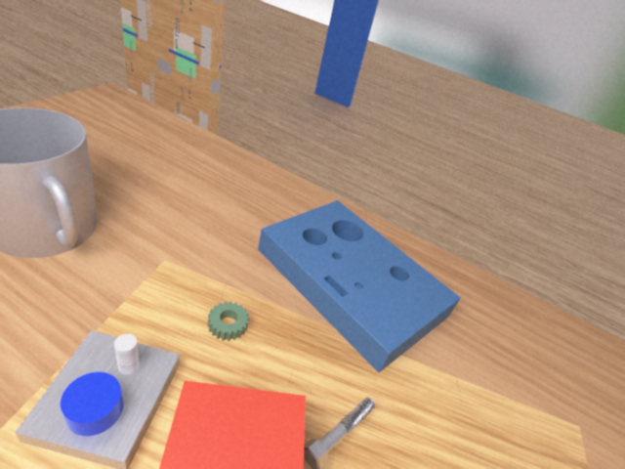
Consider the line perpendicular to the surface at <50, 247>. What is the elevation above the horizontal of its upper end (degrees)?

4 degrees

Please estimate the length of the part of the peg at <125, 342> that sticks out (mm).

28 millimeters

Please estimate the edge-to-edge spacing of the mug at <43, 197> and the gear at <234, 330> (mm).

123 millimeters

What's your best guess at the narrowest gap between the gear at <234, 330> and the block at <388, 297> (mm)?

59 millimeters

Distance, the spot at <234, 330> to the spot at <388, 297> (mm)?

135 millimeters

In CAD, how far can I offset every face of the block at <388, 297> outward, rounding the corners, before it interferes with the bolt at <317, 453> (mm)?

31 millimeters

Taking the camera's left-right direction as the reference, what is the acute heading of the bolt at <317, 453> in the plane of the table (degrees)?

44 degrees

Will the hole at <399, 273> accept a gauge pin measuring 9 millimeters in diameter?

yes

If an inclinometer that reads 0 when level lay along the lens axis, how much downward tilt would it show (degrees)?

39 degrees

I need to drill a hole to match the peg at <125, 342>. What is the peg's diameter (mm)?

13 millimeters

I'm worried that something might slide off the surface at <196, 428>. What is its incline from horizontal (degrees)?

0 degrees

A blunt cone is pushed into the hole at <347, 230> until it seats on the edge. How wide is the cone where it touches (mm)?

34 millimeters

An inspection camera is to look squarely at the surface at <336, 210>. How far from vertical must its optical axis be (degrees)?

0 degrees

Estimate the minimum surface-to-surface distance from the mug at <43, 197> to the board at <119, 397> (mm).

80 millimeters

